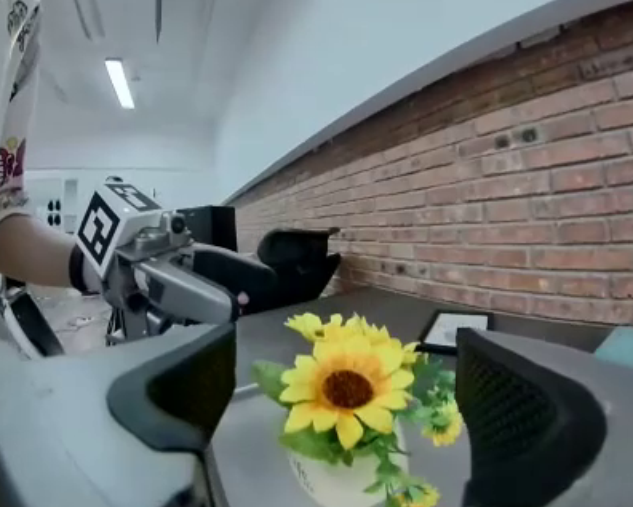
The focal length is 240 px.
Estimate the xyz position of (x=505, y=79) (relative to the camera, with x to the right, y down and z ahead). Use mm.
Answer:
(462, -416, 391)

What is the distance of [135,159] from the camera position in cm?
321.6

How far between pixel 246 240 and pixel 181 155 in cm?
214.6

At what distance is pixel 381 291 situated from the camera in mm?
893

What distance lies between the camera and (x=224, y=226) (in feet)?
7.051

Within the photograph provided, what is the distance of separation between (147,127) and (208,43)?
1951 millimetres

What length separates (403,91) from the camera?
1.960 feet

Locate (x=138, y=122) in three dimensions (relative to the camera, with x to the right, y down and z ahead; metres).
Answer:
(-2.903, -1.944, 3.086)

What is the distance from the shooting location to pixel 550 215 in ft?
1.275

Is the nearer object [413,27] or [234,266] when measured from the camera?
[234,266]

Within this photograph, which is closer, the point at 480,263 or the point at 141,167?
the point at 480,263

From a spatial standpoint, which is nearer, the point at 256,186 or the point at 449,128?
the point at 449,128

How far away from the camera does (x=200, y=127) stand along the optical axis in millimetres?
3537

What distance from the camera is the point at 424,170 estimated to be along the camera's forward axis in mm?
672

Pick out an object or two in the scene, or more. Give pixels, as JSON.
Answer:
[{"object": "pot", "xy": [336, 479]}]

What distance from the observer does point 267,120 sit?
144.1 centimetres

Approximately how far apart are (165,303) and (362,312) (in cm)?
61.1

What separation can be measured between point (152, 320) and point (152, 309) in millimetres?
12
